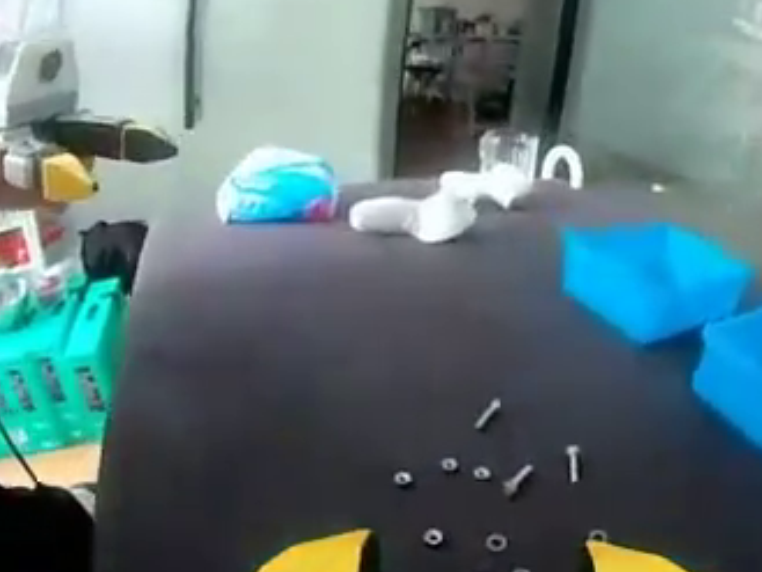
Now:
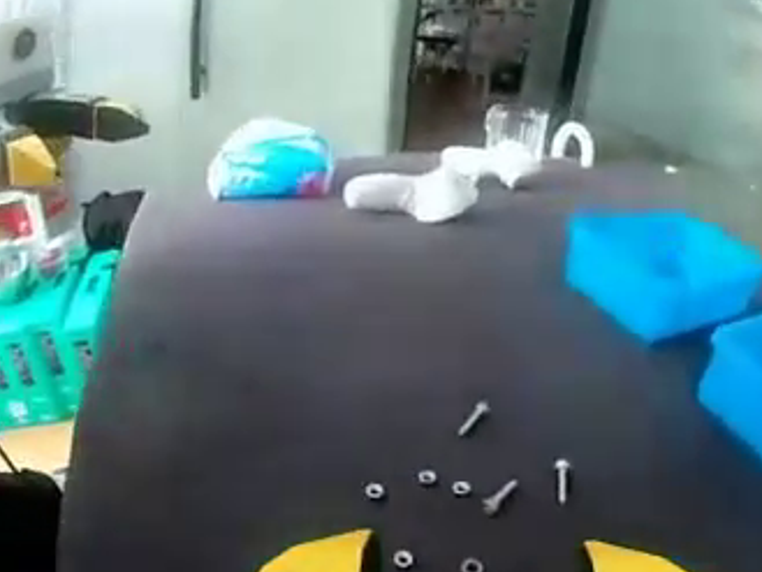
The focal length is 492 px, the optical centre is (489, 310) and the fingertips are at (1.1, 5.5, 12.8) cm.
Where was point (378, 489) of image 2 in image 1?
[406, 477]
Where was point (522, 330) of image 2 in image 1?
[525, 336]
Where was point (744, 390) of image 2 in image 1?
[734, 378]
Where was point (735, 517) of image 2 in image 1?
[732, 495]
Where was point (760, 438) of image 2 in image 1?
[751, 422]
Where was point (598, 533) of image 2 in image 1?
[603, 524]
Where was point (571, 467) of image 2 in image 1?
[582, 452]
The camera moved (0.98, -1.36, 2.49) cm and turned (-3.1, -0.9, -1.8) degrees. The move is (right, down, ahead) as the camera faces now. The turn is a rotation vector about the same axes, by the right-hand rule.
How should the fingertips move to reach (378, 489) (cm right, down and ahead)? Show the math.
In image 1: (406, 477)
Lens distortion: too large to triangulate
Depth ≈ 22.0 cm
Right of the camera ≈ -5.3 cm
Down from the camera ≈ 8.6 cm
From the fingertips = (right, down, depth) - fingertips = (-5.3, 8.6, 22.0) - (1.1, 5.5, 12.8) = (-6.4, 3.1, 9.2) cm
Between the fingers? no
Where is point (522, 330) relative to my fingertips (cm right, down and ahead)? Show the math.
In image 1: (525, 336)
Lens distortion: small
With the camera's turn undone = (525, 336) rotated by (3.1, 0.9, 1.8) degrees = (532, 311)
Shift in y = 311 - 330 = -19 px
Pixels from centre = 311 - 310 = 1 px
Depth = (focal length × move down - pixels from centre × move ahead) / shift = (492 × (-1.36) - 1 × 2.49) / (-19) = (-669.12 - 2.49) / (-19) = -671.61 / (-19) = 35.3 cm
Right of the camera = (x - centre x) × depth / focal length = (522 - 489) × 35.3 / 492 = 2.4 cm
Down from the camera = (y - centre y) × depth / focal length = (330 - 310) × 35.3 / 492 = 1.4 cm
From the fingertips = (right, down, depth) - fingertips = (2.4, 1.4, 35.3) - (1.1, 5.5, 12.8) = (1.3, -4.1, 22.5) cm
Between the fingers? no
